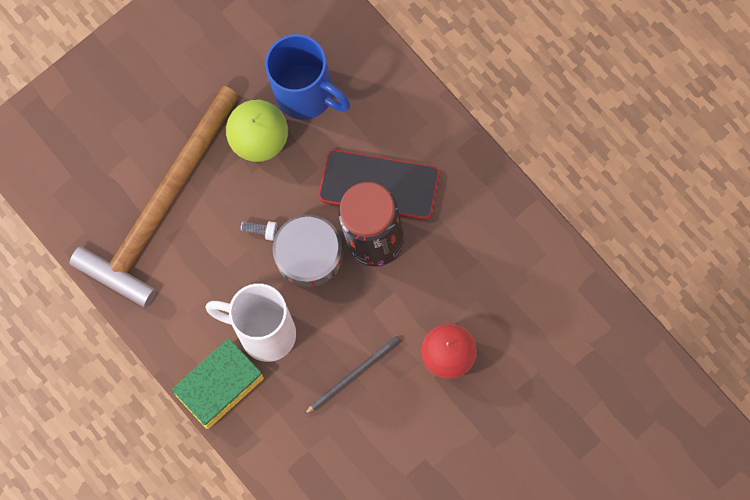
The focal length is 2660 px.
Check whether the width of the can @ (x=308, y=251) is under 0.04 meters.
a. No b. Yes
a
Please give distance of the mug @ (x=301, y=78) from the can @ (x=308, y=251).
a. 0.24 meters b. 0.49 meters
a
